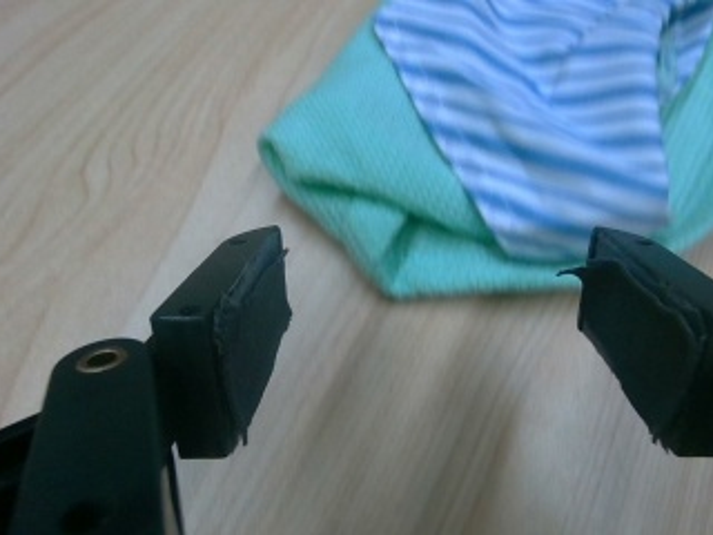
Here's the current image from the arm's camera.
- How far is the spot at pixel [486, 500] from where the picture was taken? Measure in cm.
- 11.2 centimeters
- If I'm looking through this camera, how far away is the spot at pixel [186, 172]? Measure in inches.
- 6.3 inches
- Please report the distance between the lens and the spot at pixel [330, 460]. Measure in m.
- 0.118 meters
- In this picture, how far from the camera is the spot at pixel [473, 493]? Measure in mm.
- 113 millimeters
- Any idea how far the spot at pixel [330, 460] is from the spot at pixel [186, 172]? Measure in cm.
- 10.0 centimeters
